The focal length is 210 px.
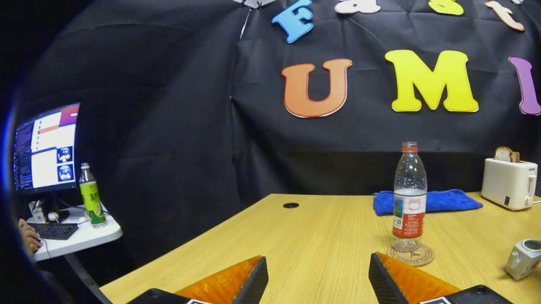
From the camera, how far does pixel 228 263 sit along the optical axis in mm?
319

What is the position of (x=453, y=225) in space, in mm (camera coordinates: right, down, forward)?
(405, 185, 290)

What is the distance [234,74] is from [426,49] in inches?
33.93

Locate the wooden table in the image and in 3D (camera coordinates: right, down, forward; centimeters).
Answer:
[310, 247], at (7.0, 21.1, 35.0)

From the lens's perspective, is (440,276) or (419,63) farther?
(419,63)

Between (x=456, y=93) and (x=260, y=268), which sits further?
(x=456, y=93)

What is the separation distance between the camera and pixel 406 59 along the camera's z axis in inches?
22.20

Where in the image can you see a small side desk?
(80, 236)

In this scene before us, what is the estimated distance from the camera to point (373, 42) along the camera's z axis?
64.7 cm

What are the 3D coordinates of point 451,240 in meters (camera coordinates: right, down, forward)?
(0.343, 0.192, 0.241)

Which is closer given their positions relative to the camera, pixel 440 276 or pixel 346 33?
pixel 440 276

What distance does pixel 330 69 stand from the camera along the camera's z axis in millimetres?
745

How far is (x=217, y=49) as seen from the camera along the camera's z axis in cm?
86.5

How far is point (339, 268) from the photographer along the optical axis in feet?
0.859

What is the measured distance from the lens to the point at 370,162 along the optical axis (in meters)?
0.641

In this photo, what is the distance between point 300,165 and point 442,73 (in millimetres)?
694

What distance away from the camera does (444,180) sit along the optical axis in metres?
0.499

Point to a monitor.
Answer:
[46, 148]

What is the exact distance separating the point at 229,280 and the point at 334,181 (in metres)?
0.678

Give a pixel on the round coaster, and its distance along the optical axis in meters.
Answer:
(414,254), 0.239 meters

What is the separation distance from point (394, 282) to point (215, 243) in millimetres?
413

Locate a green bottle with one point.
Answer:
(91, 195)
